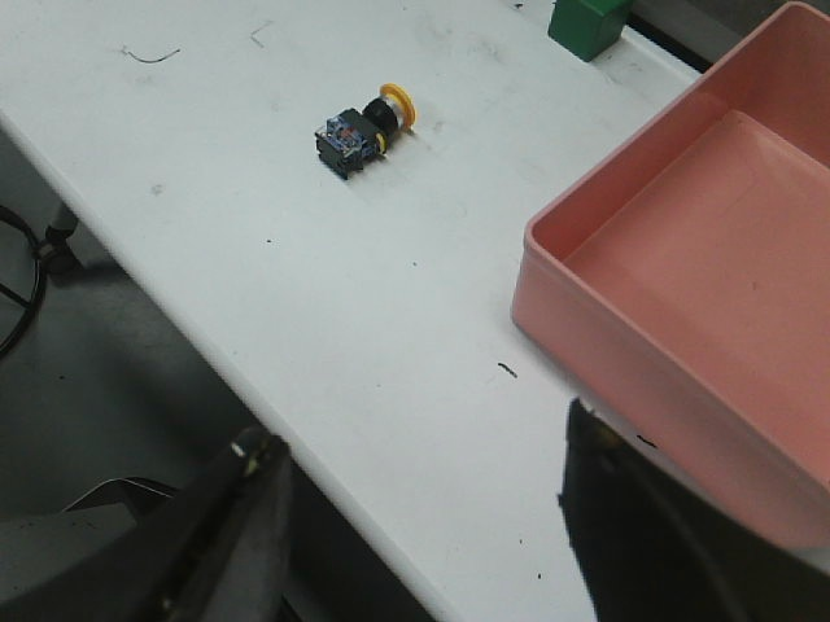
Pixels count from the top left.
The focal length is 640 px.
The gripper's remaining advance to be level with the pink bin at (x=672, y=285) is 34 cm.
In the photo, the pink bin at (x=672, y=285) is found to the right of the gripper.
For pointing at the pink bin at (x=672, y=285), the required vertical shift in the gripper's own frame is down.
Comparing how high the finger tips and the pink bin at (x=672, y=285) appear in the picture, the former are lower.
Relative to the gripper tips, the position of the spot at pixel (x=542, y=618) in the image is lower.
